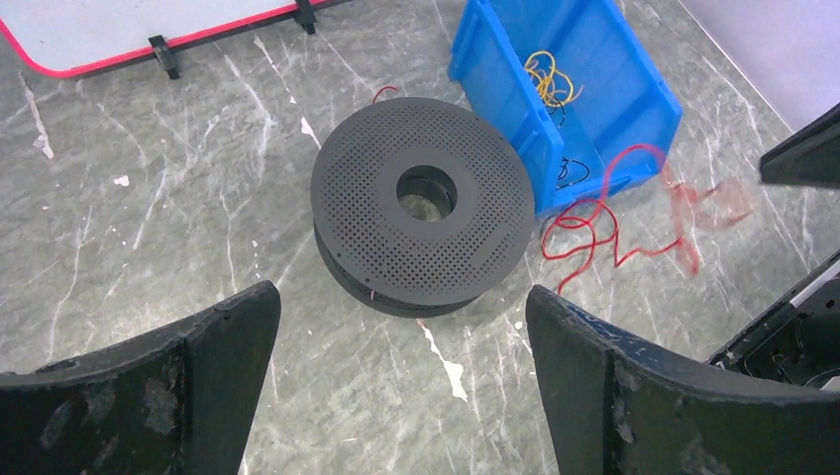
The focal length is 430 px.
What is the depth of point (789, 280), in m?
0.50
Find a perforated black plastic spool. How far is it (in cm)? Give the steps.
Location: (427, 264)
Endpoints: (312, 207), (533, 207)
Span in pixels = 533 - 312 = 221 px
True span: about 19.5 cm
Depth = focal length * true span / span in pixels = 430 * 19.5 / 221 = 37.9 cm
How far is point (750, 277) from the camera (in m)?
0.49
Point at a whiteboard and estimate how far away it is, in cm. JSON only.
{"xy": [74, 37], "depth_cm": 38.6}
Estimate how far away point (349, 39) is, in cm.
50.0
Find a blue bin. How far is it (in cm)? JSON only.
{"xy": [625, 113], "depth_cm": 45.6}
